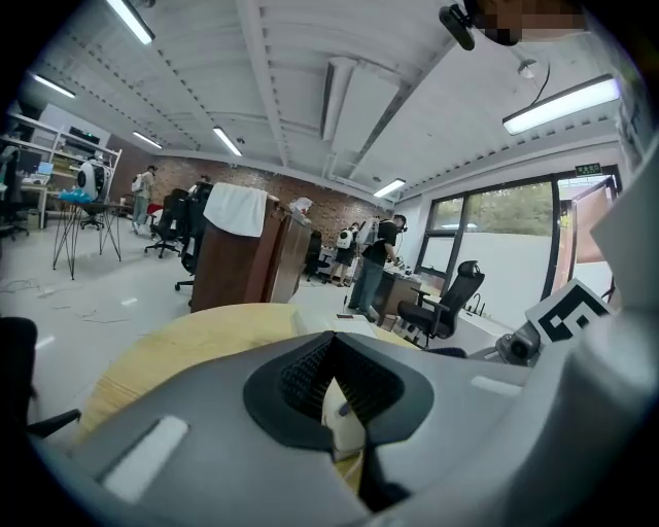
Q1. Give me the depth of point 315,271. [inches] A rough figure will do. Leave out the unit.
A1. 141

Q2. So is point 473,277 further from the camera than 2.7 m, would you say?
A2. No

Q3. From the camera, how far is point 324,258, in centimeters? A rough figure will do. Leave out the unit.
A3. 372

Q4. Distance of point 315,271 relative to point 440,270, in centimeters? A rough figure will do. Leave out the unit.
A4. 265

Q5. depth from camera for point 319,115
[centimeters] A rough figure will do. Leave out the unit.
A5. 197

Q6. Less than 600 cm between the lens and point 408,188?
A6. Yes

